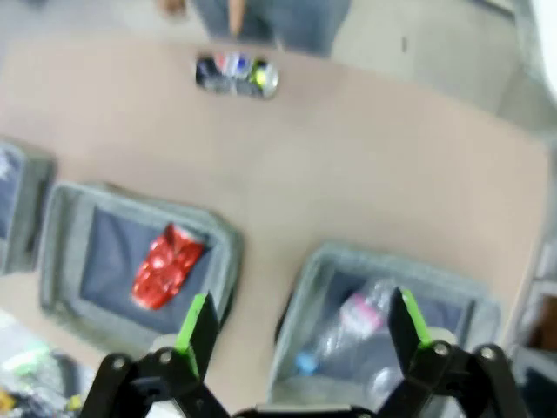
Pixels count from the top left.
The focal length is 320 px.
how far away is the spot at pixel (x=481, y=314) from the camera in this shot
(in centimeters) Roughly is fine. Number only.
36

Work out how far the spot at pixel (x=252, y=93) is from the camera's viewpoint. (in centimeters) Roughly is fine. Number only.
43

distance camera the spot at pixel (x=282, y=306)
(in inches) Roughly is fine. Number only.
17

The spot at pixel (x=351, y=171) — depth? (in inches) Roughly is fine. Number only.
17

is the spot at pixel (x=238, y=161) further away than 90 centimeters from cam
No

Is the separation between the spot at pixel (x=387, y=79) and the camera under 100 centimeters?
Yes

